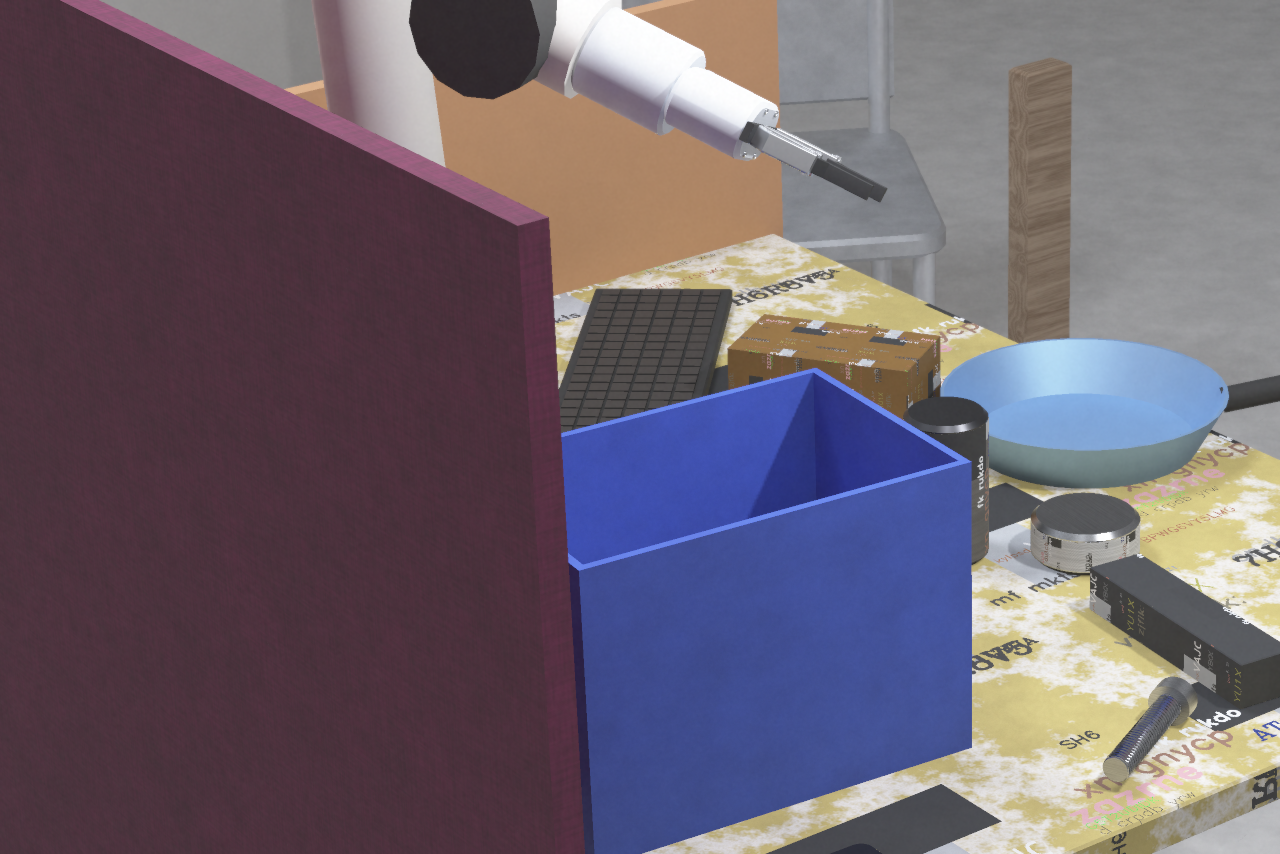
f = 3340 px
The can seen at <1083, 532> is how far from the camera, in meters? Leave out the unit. 2.57
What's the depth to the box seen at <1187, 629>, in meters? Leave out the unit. 2.41
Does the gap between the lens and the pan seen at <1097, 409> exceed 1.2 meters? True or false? true
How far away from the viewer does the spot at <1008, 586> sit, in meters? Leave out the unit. 2.57
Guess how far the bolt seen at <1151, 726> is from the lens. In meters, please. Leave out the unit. 2.31
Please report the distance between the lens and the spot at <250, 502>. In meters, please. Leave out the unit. 2.17
